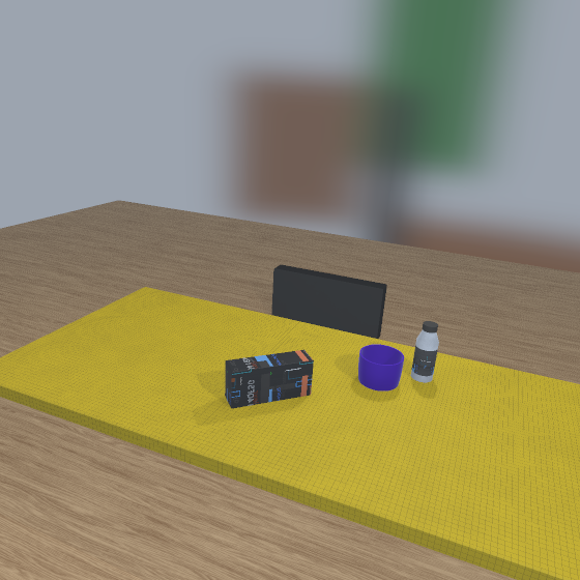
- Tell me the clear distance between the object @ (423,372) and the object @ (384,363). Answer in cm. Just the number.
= 3.1
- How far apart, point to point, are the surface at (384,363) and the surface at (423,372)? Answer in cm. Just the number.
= 8.1
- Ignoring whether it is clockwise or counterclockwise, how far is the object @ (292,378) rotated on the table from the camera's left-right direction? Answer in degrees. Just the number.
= 21
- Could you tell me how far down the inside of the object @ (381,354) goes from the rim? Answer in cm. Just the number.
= 5.7
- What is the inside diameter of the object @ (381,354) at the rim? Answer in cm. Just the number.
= 8.3
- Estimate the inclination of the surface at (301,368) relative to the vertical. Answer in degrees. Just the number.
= 1
